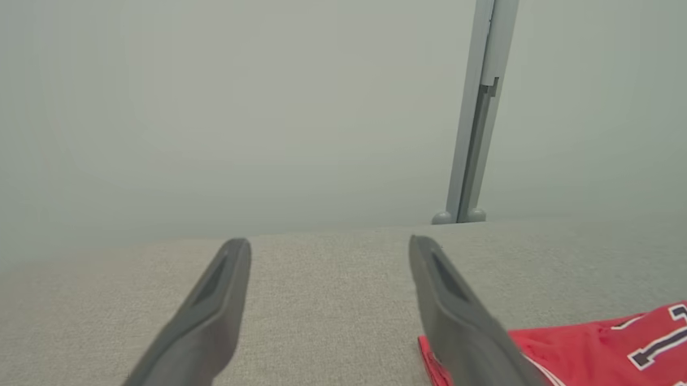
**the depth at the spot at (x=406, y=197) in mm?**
797 mm

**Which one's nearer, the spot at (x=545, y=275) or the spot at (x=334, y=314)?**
the spot at (x=334, y=314)

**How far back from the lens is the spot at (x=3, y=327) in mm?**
333 mm

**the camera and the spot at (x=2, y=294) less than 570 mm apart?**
yes

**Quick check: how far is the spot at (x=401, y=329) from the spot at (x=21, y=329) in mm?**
331 mm

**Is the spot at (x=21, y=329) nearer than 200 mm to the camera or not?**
no

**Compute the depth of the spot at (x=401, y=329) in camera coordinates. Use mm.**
318 mm

